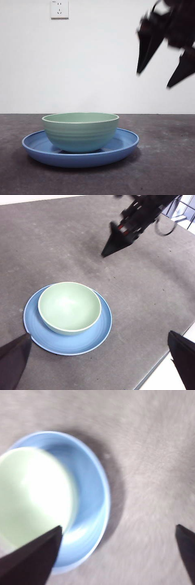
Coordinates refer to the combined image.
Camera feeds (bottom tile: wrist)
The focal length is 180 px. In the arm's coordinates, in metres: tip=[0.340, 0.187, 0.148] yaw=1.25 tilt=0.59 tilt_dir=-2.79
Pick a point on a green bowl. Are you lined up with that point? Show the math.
Green bowl: at (28, 498)
Where the gripper would land: (154, 517)
Error right in the image ≈ -0.187 m
Error up in the image ≈ 0.022 m
Image right, in the arm's axes = (cos(yaw), sin(yaw)) = (cos(1.25), sin(1.25)) = (0.315, 0.949)
Image up, in the arm's axes = (-sin(yaw), cos(yaw)) = (-0.949, 0.315)
Move = error right · image right + error up · image up = -0.187 · (0.315, 0.949) + 0.022 · (-0.949, 0.315) = (-0.080, -0.171) m
New position = tip + move = (0.340, 0.187) + (-0.080, -0.171) = (0.260, 0.016) m
Length of the move = √((-0.080)² + (-0.171)²) = 0.189 m
Lined up (within 0.02 m)? 0.189 ≥ 0.02, so no
